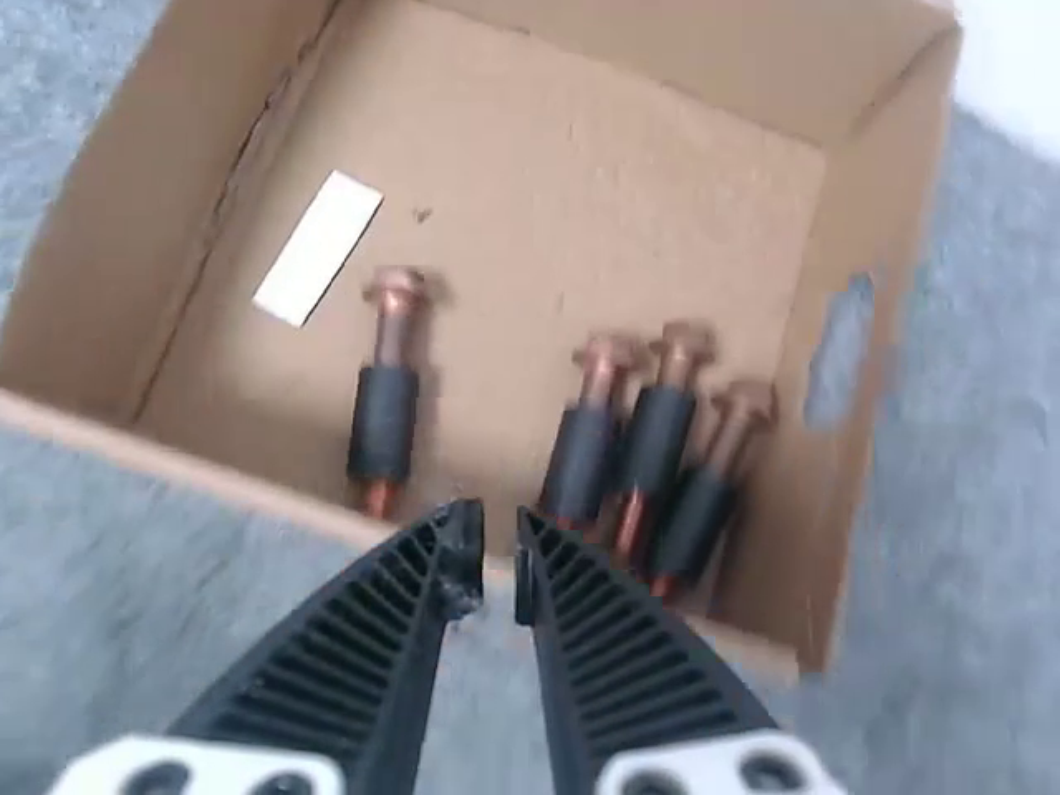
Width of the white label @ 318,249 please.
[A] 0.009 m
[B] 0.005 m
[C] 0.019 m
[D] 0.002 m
[C]

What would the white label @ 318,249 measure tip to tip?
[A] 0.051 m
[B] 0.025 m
[A]

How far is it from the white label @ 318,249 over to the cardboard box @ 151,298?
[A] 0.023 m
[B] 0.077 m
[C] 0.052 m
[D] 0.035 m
[C]

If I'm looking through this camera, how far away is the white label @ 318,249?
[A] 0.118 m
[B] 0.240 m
[B]

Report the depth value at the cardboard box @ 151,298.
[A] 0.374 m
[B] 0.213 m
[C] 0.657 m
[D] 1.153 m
[B]

